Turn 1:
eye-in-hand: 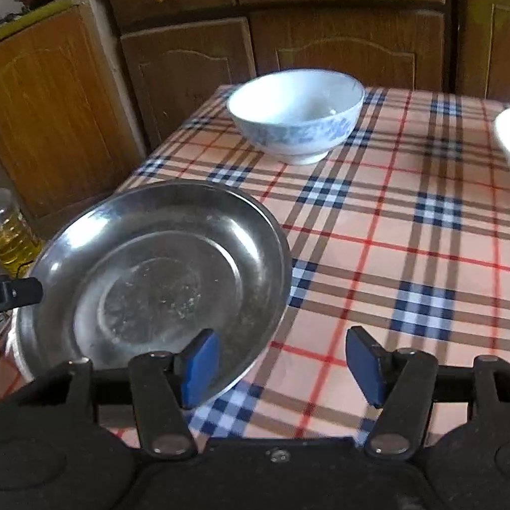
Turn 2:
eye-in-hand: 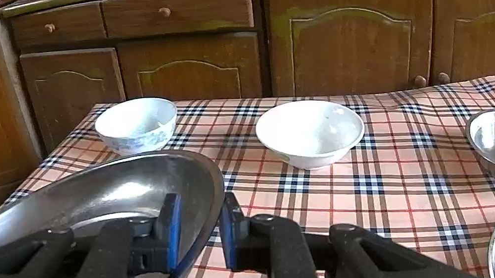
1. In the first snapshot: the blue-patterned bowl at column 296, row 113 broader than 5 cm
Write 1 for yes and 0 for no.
1
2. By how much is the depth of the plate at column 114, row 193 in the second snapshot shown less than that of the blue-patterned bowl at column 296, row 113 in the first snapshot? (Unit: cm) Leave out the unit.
16.8
